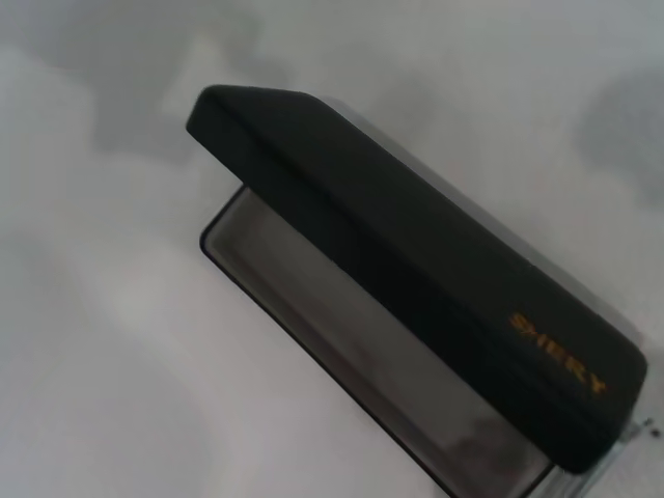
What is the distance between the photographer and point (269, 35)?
0.304 meters

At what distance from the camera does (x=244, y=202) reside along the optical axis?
0.940 feet

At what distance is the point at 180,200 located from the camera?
0.300 m

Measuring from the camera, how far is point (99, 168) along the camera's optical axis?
317 mm

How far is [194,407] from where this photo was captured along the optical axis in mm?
279

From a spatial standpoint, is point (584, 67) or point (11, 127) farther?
point (11, 127)

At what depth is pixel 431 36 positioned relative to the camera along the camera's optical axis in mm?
273

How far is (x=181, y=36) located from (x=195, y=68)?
21 mm

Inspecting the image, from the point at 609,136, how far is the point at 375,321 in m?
0.116

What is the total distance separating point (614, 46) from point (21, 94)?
0.961 feet

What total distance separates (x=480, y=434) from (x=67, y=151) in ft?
0.794

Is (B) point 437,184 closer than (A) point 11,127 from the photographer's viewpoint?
Yes

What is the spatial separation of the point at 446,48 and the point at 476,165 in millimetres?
54

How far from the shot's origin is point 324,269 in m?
0.269

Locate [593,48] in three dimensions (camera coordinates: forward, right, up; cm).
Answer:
(25.1, 10.1, 8.1)

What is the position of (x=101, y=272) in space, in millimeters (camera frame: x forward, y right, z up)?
(305, -115, -10)

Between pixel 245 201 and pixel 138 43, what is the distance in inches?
4.35

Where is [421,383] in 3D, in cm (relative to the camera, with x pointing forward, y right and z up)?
(24.9, 3.3, -5.2)

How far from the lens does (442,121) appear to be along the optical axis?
0.871ft

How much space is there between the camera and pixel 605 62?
0.249 meters

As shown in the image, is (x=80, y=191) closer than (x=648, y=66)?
No
